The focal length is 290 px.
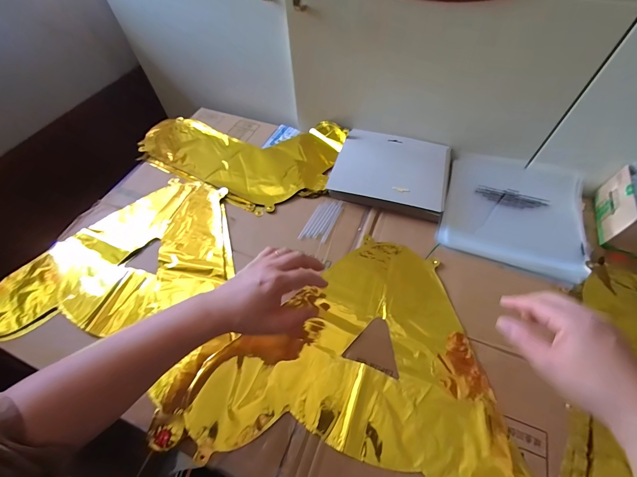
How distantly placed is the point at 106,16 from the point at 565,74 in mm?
1255

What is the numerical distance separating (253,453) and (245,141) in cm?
56.1

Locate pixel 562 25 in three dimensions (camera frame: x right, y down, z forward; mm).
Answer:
(449, -392, 534)

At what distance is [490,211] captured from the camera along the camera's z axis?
497 mm

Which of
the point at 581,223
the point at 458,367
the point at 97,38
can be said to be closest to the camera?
the point at 458,367

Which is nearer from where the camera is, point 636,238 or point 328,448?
point 328,448

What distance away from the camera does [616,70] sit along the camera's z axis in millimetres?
455

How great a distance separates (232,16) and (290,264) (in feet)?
3.412

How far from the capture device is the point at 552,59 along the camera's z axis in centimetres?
55.9

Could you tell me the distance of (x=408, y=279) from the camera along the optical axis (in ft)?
1.421

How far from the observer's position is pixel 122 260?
474mm

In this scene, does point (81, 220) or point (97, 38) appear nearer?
point (81, 220)

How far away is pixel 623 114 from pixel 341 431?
64.5 centimetres

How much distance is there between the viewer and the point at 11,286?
0.471 metres

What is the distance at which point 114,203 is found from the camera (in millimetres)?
561

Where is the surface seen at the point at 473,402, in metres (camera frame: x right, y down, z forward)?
(0.185, 0.196, 0.348)

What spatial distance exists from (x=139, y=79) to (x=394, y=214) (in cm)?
78.0

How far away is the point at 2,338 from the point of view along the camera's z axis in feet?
1.366

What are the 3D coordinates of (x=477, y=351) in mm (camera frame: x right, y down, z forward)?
(205, 146, 374)

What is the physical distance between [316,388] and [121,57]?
132.4 centimetres

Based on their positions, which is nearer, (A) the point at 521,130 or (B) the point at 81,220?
(B) the point at 81,220

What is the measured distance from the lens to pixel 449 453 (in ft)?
1.061

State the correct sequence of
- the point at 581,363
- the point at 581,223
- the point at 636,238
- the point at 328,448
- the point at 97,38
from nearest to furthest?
the point at 581,363, the point at 328,448, the point at 636,238, the point at 581,223, the point at 97,38
